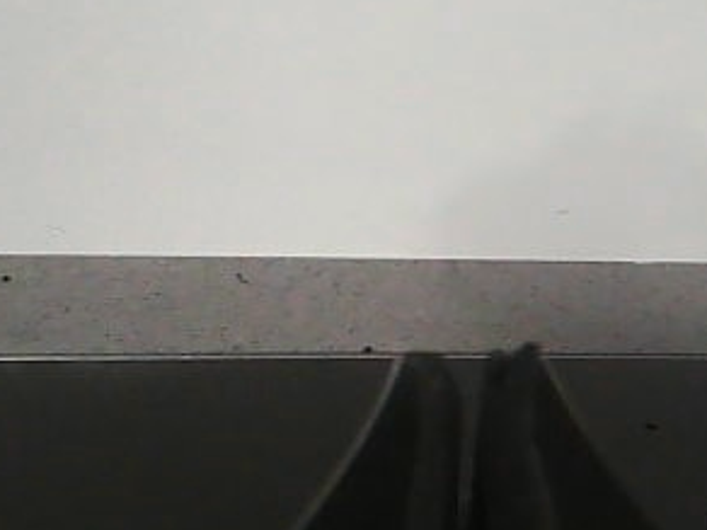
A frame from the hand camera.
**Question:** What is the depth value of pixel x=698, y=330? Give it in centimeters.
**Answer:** 53.1 cm

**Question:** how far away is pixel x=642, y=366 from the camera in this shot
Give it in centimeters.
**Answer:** 49.7 cm

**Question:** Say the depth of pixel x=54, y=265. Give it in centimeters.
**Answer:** 56.6 cm

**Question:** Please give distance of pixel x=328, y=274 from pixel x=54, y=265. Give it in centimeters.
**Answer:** 12.3 cm

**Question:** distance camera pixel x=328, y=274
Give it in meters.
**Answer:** 0.569 m

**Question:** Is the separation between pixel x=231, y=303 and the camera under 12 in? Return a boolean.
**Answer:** False

